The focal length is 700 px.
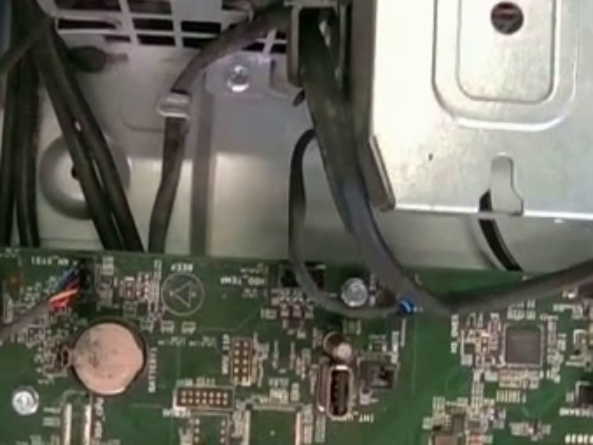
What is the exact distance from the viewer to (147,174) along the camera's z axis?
0.218 metres

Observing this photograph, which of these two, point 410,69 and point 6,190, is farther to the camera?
point 6,190

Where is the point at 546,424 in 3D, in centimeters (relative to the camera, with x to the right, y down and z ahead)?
(7.5, 6.1, 21.3)

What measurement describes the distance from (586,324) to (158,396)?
0.426ft

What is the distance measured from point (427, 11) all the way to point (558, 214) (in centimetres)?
4.3

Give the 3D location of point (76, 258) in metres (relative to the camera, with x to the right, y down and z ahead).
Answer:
(-0.064, 0.010, 0.196)

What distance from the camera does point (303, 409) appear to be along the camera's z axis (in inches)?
7.98

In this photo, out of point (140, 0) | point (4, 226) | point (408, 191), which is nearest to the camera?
point (408, 191)

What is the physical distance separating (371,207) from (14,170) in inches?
4.88

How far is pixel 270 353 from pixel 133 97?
9.1cm

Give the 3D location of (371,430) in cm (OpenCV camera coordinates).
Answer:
(2.2, 6.1, 20.5)

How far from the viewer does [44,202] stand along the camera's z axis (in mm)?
212

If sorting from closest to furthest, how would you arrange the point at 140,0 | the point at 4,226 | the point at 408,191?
the point at 408,191
the point at 140,0
the point at 4,226

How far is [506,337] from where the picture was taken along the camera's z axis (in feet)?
0.696

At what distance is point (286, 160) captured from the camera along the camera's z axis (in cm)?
22.0

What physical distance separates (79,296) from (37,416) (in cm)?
4.2

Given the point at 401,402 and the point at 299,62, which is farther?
the point at 401,402

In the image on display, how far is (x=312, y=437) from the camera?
0.665 ft

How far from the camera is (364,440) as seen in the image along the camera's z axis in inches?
8.06

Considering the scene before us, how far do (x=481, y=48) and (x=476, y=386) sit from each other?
0.115m

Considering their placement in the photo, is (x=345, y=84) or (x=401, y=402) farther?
(x=401, y=402)

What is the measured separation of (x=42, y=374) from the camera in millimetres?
193

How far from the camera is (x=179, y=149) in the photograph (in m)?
0.216
